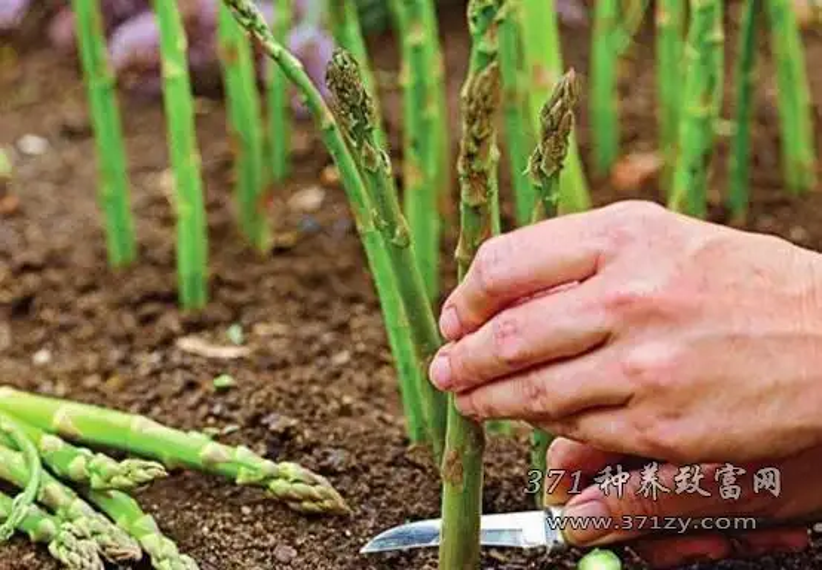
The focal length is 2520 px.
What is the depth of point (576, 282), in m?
0.878
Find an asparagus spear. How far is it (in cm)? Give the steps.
Pixel: (549, 201)
Endpoints: (537, 503), (567, 73)
Size in pixels = sqrt((567 - 537)**2 + (503 - 73)**2) = 431 px
Real size ~ 15.7 cm
Depth = focal length * real size / size in pixels = 2520 * 15.7 / 431 = 91.8 cm
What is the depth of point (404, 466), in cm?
108.3
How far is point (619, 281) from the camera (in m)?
0.863
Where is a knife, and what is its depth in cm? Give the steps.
Pixel: (488, 532)
Endpoints: (362, 548), (557, 527)
Size in pixels = sqrt((557 - 362)**2 + (548 - 527)**2) = 196 px
Real size ~ 7.7 cm
Depth = focal length * real size / size in pixels = 2520 * 7.7 / 196 = 99.0 cm
